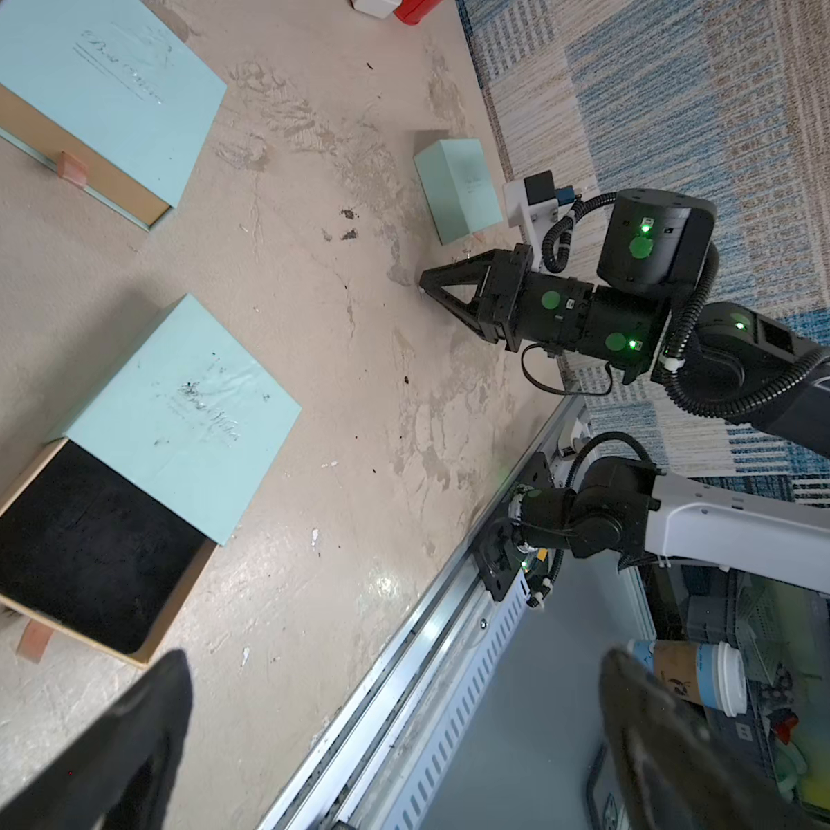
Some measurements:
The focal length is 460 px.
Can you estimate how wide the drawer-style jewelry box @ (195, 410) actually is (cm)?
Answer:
8.5 centimeters
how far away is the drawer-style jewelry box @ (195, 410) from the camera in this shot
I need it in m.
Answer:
0.233 meters
